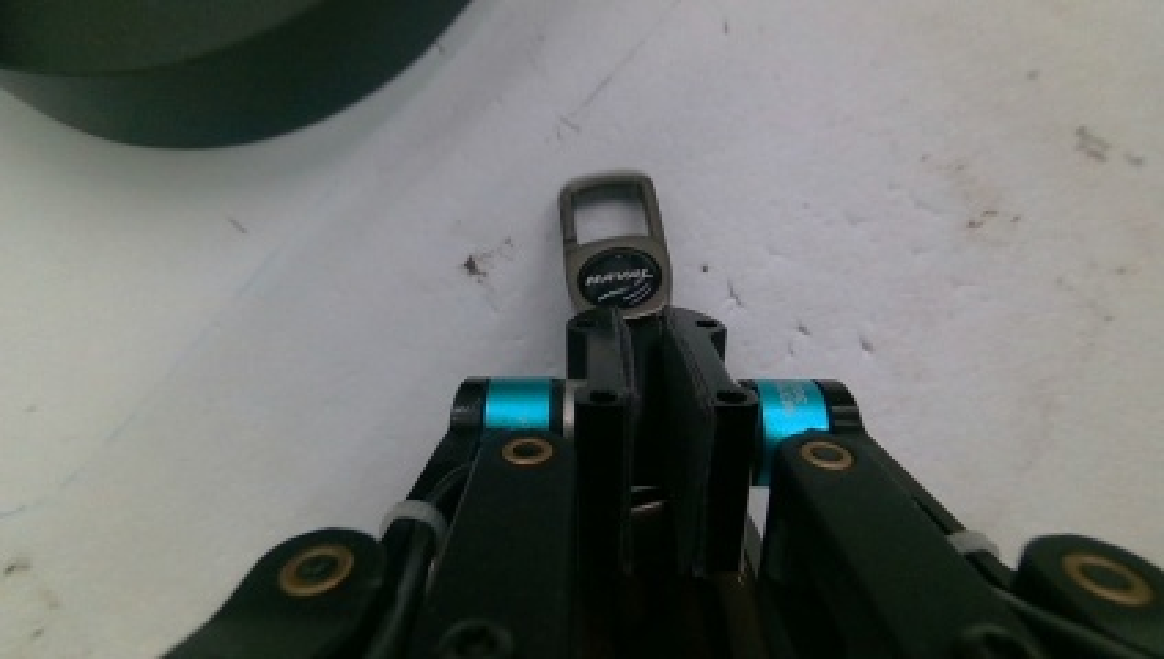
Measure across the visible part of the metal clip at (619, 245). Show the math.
True size ≈ 1.9 cm
Endpoints: (563, 250), (664, 242)
Apparent size = √((664 − 563)² + (250 − 242)²) = 101 px
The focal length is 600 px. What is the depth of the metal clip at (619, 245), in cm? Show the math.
Distance = focal length × true size ÷ apparent size = 600 × 1.9 ÷ 101 = 11.3 cm
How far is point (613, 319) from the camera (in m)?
0.100
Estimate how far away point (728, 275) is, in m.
0.134
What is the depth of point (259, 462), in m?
0.129
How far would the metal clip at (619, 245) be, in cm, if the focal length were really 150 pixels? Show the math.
Distance = focal length × true size ÷ apparent size = 150 × 1.9 ÷ 101 = 2.8 cm
